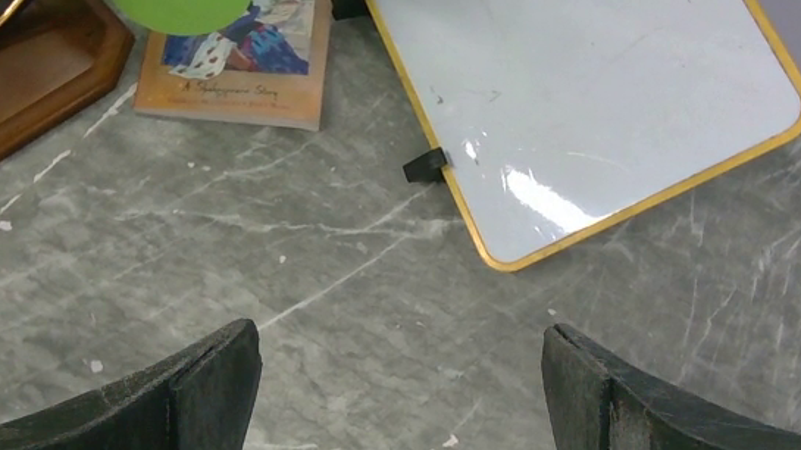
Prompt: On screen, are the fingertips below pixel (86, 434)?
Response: No

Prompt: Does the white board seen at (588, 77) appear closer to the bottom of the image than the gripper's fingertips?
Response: No

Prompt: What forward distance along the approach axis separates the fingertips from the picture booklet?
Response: Roughly 31.3 centimetres

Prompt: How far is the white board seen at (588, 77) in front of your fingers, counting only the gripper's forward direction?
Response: Roughly 24.2 centimetres

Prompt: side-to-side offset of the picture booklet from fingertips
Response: Left by 13.0 centimetres

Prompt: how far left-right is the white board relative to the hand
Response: Right by 10.8 centimetres

